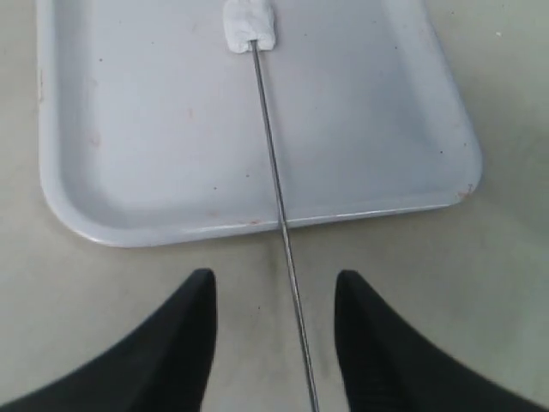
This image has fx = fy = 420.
claw tip to the white tray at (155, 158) distance: 0.086 m.
L/R of the metal skewer w.r.t. gripper: Right.
the metal skewer above/below tool axis (wrist cam): Down by 0.056 m.
